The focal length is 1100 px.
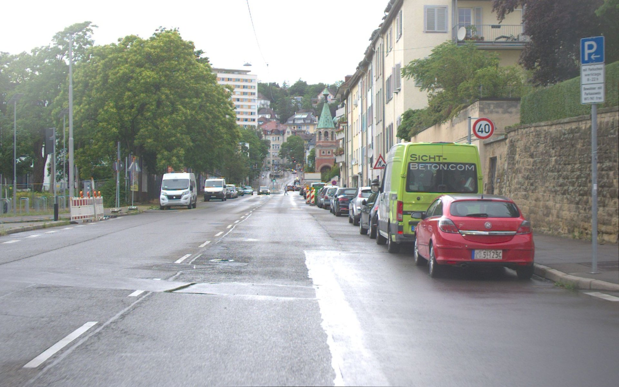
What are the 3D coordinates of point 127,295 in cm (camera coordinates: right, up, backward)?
(-243, -143, -1494)

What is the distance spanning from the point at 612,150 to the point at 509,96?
51.3 ft

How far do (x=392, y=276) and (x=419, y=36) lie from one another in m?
51.2

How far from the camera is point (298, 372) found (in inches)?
349

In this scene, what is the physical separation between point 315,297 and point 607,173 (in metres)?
13.4

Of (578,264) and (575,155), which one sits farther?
(575,155)

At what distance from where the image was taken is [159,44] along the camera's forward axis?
259ft

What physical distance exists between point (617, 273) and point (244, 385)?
10.5 m

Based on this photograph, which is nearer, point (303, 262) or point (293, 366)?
point (293, 366)

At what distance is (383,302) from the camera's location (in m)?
14.2

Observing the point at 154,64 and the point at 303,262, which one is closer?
the point at 303,262

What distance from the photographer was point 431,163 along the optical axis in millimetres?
23727

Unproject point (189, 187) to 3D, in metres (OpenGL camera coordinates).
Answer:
(-7.84, 0.16, -73.31)

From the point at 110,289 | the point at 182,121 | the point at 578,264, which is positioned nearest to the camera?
the point at 110,289

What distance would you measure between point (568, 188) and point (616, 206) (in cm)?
436

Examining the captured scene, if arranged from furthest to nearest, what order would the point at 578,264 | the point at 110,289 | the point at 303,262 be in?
1. the point at 303,262
2. the point at 578,264
3. the point at 110,289

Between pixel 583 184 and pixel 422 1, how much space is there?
135ft

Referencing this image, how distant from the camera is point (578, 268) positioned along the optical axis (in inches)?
716

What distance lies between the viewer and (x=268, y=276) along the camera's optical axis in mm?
17891

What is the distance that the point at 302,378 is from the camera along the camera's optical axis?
8628mm

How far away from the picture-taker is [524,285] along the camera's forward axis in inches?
693

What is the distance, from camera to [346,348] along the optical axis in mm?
10086

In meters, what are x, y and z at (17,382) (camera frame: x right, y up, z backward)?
(-2.16, -1.43, -8.25)
